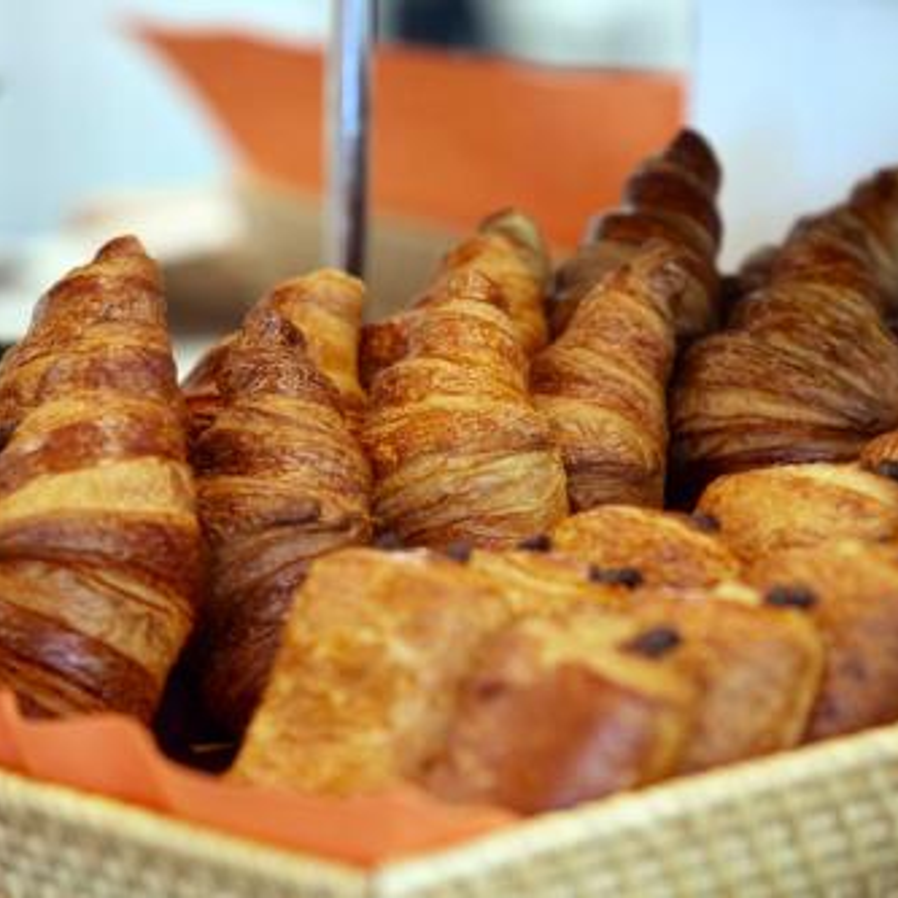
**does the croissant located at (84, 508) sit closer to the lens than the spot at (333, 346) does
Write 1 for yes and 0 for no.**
1

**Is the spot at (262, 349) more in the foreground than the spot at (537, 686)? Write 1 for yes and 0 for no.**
0

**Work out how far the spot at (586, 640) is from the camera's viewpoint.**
The spot at (586, 640) appears at a camera distance of 76.3 cm.

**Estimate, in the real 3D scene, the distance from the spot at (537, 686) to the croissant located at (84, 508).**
The segment joining the spot at (537, 686) and the croissant located at (84, 508) has a length of 15.4 cm.

